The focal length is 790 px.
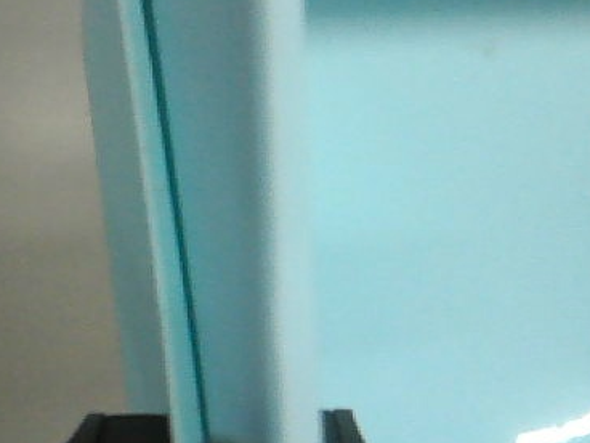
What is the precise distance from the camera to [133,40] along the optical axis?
110 mm

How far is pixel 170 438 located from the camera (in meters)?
0.094

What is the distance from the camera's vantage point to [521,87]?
0.212 meters

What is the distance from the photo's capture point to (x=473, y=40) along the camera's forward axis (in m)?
0.208

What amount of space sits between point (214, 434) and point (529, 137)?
14.9cm

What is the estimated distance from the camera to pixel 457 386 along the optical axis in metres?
0.211

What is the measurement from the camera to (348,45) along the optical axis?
0.202 metres

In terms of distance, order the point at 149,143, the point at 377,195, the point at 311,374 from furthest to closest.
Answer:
the point at 377,195
the point at 149,143
the point at 311,374

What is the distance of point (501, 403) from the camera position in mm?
214

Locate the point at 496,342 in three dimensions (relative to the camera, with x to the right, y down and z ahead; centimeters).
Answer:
(5.1, 3.1, 21.2)

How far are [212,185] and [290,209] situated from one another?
0.061 ft

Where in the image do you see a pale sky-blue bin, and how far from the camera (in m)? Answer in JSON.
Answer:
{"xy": [478, 238], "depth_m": 0.208}

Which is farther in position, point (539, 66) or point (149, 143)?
point (539, 66)

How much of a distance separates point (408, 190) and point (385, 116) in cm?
1.9

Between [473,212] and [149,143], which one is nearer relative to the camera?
[149,143]

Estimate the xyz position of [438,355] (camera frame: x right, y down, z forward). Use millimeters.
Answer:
(36, 34, 209)

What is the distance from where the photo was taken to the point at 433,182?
0.203 meters

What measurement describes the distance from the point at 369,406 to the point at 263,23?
15.5 cm
